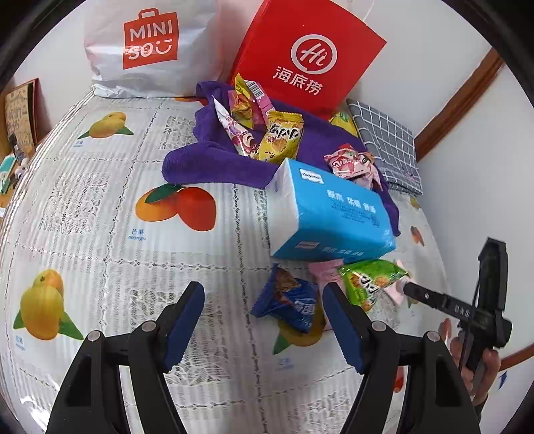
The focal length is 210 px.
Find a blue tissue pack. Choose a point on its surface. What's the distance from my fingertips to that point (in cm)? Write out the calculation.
Where the fingertips would meet: pixel (263, 285), depth ≈ 13.1 cm
Blue tissue pack: pixel (321, 216), depth ≈ 17.7 cm
Forward = object depth - fingertip depth = 17.7 - 13.1 = 4.6 cm
Right of the fingertips ≈ 5.2 cm
Down from the fingertips ≈ -4.9 cm
Total distance = √(forward² + right² + down²) = √(4.6² + 5.2² + (-4.9)²) = 8.5 cm
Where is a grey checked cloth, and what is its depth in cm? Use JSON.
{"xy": [384, 138], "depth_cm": 45.6}
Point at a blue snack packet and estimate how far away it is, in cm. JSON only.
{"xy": [288, 299], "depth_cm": 16.9}
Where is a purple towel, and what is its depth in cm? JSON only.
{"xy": [210, 160], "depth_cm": 19.5}
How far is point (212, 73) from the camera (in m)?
0.272
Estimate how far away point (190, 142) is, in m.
0.235
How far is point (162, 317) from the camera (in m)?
0.077
